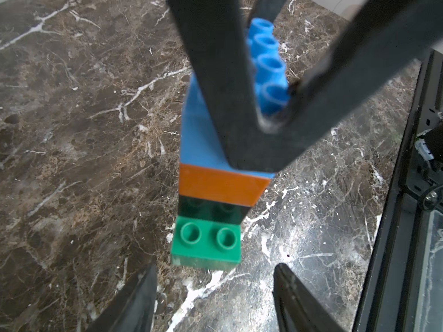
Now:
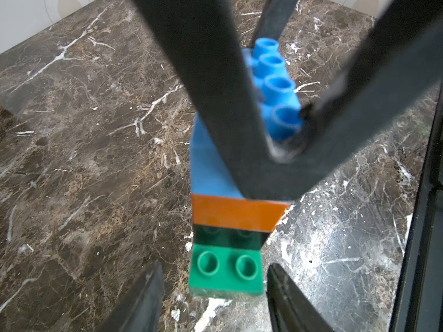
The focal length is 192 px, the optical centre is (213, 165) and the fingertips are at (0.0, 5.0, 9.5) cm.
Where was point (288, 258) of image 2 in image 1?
[267, 251]
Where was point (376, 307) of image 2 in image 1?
[344, 299]
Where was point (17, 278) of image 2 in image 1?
out of view
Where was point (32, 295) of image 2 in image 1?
out of view
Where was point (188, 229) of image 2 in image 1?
[170, 220]
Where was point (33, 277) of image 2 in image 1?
out of view
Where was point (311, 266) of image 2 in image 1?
[289, 260]
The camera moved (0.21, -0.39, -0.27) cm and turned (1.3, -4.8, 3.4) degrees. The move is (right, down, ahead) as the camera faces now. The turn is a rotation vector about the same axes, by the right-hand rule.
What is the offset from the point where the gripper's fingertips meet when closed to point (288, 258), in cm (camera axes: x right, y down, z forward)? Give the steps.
Match in image 1: (267, 251)
Lens distortion: small
Without the rotation = (267, 251) rotated by (-1.3, 4.8, -3.4) degrees = (291, 255)
Parallax in x = 291 - 288 = 3 px, too small to triangulate
Depth ~ 22.7 cm
Right of the camera ~ 9.0 cm
Down from the camera ~ 10.2 cm
From the fingertips = (right, down, depth) - fingertips = (9.0, 10.2, 22.7) - (0.0, 5.0, 9.5) = (9.0, 5.2, 13.2) cm
Between the fingers? no
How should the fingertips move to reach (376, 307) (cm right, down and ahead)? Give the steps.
Match in image 1: (344, 299)
Lens distortion: small
Without the rotation = (344, 299) rotated by (-1.3, 4.8, -3.4) degrees = (380, 306)
Parallax in x = 380 - 376 = 4 px, too small to triangulate
Depth ~ 20.9 cm
Right of the camera ~ 17.9 cm
Down from the camera ~ 14.6 cm
From the fingertips = (right, down, depth) - fingertips = (17.9, 14.6, 20.9) - (0.0, 5.0, 9.5) = (17.9, 9.6, 11.4) cm
Between the fingers? no
